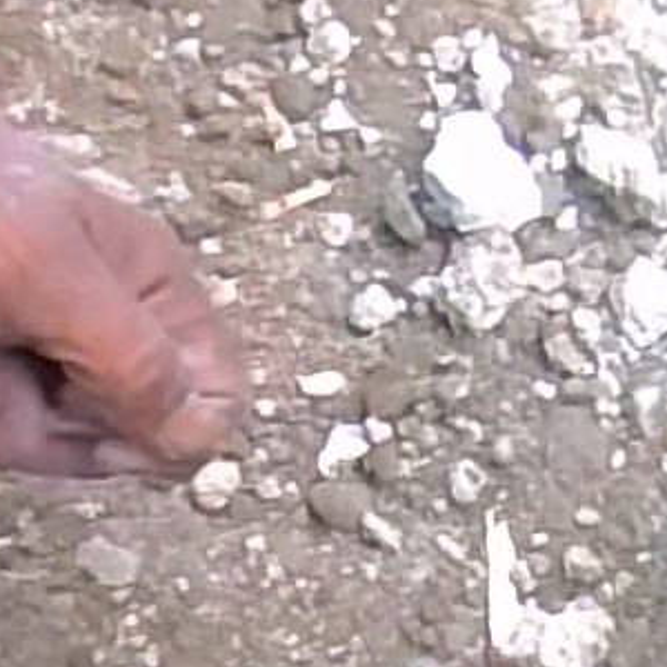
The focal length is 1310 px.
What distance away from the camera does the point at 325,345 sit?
560mm

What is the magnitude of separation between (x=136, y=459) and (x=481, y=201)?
252 mm

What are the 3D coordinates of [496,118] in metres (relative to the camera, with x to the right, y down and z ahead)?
(0.072, -0.093, 0.585)

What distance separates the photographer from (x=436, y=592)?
0.51m

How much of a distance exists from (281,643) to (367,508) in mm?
64

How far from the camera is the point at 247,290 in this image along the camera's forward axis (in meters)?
0.58

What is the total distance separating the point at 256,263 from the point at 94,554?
0.469ft

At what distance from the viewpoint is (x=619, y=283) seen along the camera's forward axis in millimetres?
547

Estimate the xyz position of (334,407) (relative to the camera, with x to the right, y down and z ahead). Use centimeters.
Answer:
(0.1, 3.1, 54.5)

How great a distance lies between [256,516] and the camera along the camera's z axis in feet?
1.76

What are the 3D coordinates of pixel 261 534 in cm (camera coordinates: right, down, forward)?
(-2.9, 8.2, 53.4)

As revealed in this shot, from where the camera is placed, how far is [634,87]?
1.963 feet

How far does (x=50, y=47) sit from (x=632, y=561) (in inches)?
13.42

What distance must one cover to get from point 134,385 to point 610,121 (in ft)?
1.10

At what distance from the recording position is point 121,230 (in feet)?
1.09

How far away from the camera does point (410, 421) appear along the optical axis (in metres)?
0.53

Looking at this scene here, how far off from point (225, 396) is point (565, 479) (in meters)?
0.21

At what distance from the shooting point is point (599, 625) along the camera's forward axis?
19.18 inches
